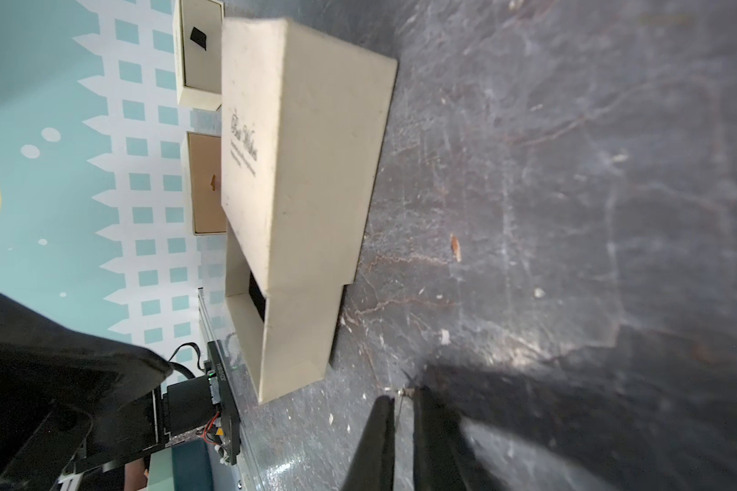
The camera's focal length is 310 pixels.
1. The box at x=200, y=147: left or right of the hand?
Left
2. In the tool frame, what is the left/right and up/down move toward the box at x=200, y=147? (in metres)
0.195 metres to the left, 0.036 metres up
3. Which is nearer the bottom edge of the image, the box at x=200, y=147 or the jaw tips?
The jaw tips
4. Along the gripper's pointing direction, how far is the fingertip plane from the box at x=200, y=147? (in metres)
0.237 metres
